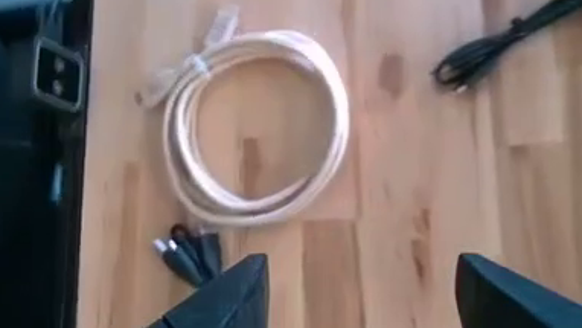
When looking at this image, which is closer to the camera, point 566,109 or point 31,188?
point 566,109

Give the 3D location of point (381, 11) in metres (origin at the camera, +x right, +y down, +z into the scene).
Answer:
(0.068, -0.112, 0.367)

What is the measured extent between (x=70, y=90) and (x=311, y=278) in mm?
244

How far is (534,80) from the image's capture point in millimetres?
324

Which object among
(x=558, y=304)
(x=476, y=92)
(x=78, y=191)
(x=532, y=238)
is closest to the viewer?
(x=558, y=304)

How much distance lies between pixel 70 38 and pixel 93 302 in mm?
223

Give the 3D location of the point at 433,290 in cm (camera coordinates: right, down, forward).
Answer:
(9.5, 8.4, 31.8)

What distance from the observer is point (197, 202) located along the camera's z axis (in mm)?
383

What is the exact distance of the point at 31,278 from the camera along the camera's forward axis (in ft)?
1.381

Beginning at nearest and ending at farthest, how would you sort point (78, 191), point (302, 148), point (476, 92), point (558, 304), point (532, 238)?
point (558, 304), point (532, 238), point (476, 92), point (302, 148), point (78, 191)

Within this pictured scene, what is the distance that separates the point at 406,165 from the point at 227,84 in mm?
153

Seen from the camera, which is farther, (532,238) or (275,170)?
(275,170)

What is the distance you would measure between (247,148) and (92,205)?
140mm

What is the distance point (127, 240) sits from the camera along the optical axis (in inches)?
15.53

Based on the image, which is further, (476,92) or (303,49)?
(303,49)

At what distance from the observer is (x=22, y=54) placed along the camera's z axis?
0.381 m

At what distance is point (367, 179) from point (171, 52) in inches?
7.68

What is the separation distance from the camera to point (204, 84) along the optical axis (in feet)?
1.310

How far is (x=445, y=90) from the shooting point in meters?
0.340

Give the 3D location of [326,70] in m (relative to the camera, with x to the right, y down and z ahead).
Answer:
(0.027, -0.067, 0.361)

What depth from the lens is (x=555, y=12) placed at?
1.055ft

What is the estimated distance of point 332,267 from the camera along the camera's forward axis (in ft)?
1.119

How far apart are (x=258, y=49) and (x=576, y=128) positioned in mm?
233
